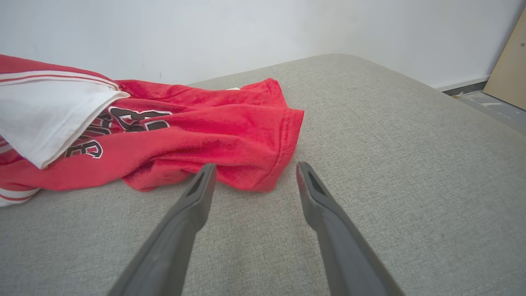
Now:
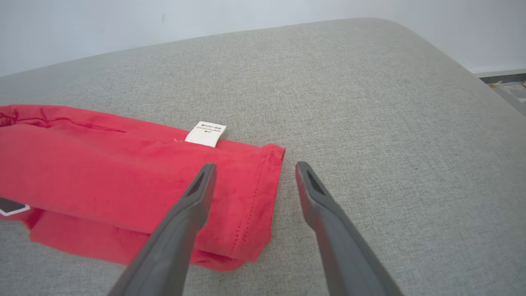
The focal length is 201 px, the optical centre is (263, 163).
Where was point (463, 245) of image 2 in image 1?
[412, 188]
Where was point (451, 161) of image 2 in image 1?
[394, 133]
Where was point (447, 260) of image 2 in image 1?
[400, 201]
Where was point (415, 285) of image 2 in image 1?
[376, 222]
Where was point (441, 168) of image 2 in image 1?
[386, 139]
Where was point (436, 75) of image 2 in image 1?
[379, 81]
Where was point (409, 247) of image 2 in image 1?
[367, 195]
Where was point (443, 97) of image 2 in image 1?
[384, 94]
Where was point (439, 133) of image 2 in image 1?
[383, 117]
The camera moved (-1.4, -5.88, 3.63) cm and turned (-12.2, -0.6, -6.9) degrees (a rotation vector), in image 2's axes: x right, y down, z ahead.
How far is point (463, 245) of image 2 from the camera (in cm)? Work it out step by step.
Same point in image 1: (412, 188)
Lens distortion: too large to triangulate
Depth ≈ 13.9 cm
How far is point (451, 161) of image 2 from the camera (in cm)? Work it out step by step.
Same point in image 1: (394, 133)
Lens distortion: too large to triangulate
Depth ≈ 17.2 cm
